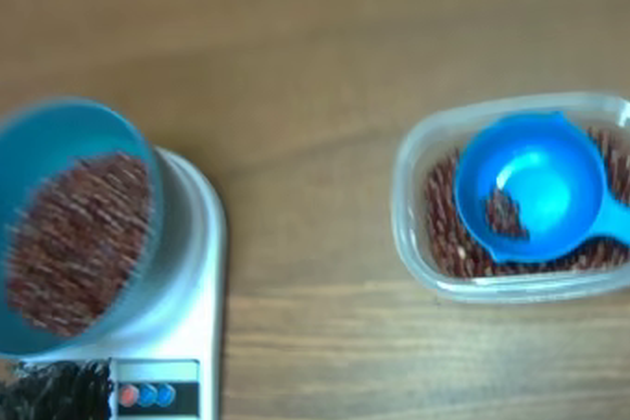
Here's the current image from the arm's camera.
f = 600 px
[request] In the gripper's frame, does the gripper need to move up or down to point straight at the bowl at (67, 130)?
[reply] down
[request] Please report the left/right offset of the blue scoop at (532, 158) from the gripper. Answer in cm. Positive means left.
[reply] -8.3
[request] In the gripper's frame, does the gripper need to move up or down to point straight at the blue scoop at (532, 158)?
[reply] down
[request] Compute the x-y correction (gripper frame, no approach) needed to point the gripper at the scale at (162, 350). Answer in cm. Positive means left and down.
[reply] 17.2, 21.8
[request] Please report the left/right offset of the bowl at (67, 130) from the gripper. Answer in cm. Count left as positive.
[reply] 24.0
